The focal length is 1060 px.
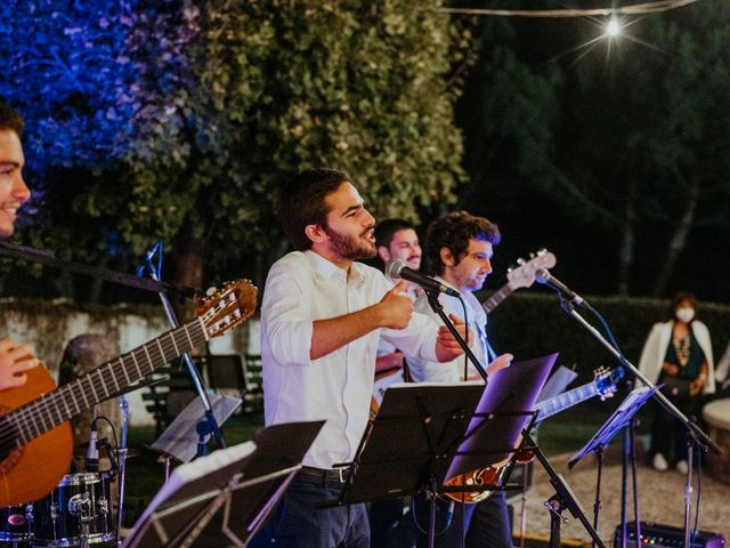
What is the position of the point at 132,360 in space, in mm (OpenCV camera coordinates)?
(-937, 348, 4266)

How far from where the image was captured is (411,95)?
1419 centimetres

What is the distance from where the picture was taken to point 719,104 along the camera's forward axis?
2266 cm

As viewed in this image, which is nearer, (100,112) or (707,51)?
(100,112)

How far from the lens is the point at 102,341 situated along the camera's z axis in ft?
34.8

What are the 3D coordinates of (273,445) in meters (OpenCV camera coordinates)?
(-0.33, 0.61, 3.75)

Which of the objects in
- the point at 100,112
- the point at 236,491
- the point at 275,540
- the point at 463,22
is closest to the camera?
the point at 236,491

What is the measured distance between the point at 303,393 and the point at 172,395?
282 inches

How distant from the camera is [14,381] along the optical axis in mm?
4090

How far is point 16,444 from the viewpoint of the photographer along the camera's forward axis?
4.14m

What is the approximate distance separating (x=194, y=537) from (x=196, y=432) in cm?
371

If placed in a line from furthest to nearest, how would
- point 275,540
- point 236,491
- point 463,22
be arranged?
point 463,22 → point 275,540 → point 236,491

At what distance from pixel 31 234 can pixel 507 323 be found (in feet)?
35.5

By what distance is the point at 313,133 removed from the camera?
13172mm

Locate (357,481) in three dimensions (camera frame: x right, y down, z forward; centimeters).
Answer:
(-3, 83, 423)

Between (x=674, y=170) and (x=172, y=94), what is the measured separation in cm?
1492

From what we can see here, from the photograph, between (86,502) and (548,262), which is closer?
(86,502)

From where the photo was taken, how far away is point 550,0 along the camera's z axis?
24.6 meters

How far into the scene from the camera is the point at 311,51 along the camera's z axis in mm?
13094

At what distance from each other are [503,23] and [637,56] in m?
3.81

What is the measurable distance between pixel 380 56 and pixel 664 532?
26.1 ft

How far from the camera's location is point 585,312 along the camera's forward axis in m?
20.6

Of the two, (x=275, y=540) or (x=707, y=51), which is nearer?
(x=275, y=540)
